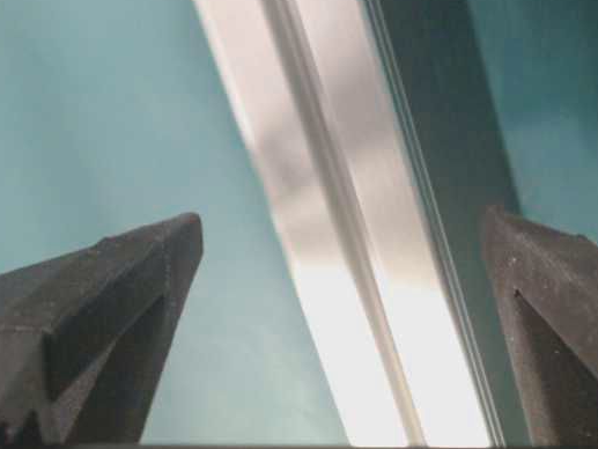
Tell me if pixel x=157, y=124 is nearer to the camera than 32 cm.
Yep
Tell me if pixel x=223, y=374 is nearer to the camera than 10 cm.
Nope
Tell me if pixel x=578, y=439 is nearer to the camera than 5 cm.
Nope
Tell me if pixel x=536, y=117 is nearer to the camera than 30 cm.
Yep
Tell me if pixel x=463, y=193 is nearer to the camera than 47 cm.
Yep
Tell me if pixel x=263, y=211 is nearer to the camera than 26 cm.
Yep
